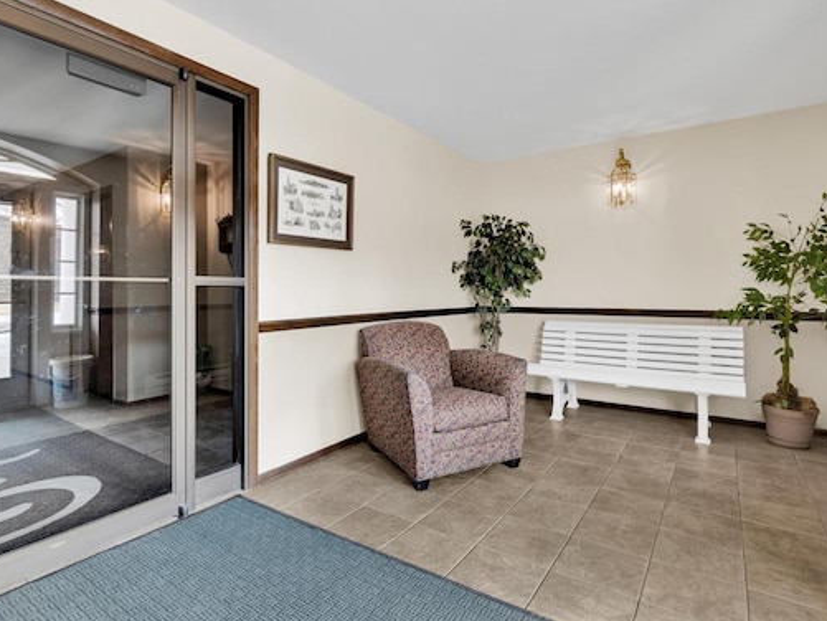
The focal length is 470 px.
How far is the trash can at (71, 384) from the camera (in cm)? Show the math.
Edge pixels: (72, 355), (71, 407)
Actual size: about 23.1 cm
Size in pixels = sqrt((72 - 71)^2 + (407 - 355)^2) = 52 px
Depth = focal length * actual size / size in pixels = 470 * 23.1 / 52 = 208.8 cm
